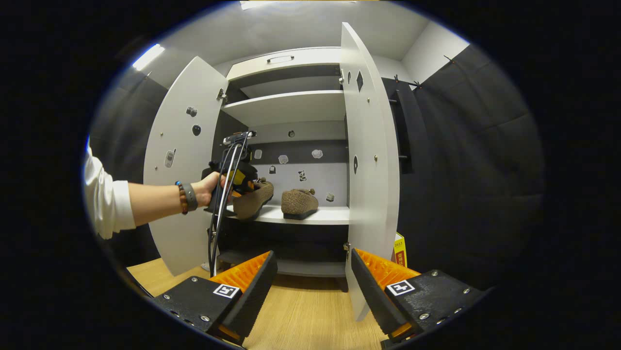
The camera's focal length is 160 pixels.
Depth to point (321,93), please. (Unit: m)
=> 0.450 m, roughly.
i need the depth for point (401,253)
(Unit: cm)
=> 38.1 cm from the camera.
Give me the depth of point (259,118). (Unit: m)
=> Depth: 0.638 m.
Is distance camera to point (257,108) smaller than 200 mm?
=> no
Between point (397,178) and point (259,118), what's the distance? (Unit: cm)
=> Approximately 67.1 cm.
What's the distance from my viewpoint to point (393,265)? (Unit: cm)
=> It's about 9.3 cm away.
